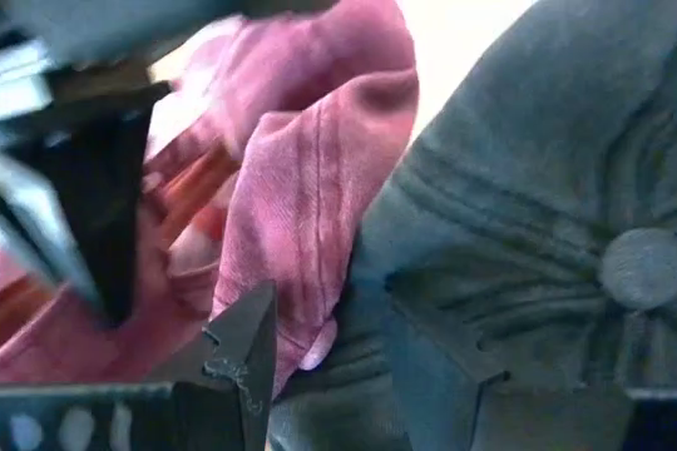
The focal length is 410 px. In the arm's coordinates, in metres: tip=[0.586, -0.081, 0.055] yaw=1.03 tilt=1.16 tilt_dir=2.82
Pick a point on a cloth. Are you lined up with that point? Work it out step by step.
Cloth: pixel (310, 167)
Where the gripper would land if it went straight down: (333, 300)
Offset right in the image ≈ 0.006 m (as if seen from straight overhead; perspective puts the point's pixel left of the landing spot)
Offset up in the image ≈ 0.027 m
Image right, in the arm's axes = (cos(yaw), sin(yaw)) = (cos(1.03), sin(1.03)) = (0.515, 0.857)
Image up, in the arm's axes = (-sin(yaw), cos(yaw)) = (-0.857, 0.515)
Move = offset right * image right + offset up * image up = 0.006 * (0.515, 0.857) + 0.027 * (-0.857, 0.515) = (-0.020, 0.019) m
Goal = tip + move = (0.586, -0.081) + (-0.020, 0.019) = (0.566, -0.062) m
Distance to move = sqrt((-0.020)^2 + 0.019^2) = 0.028 m
Lined up (within 0.02 m)? 0.028 >= 0.02, so no
